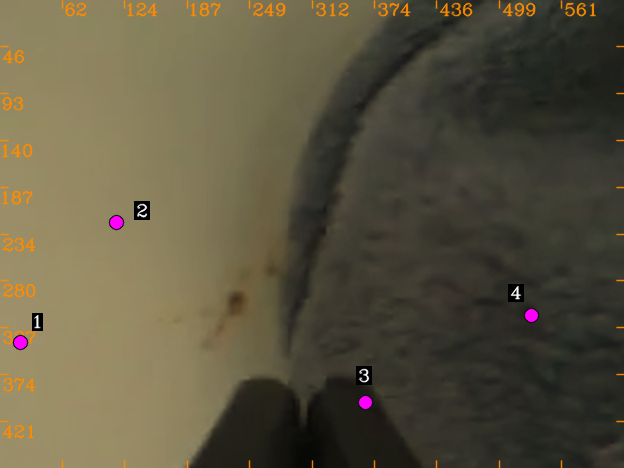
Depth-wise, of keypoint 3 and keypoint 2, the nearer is keypoint 3.
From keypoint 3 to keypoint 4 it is 3.9 cm.
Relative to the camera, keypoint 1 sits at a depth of 20.7 cm.
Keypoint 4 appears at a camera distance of 14.4 cm.
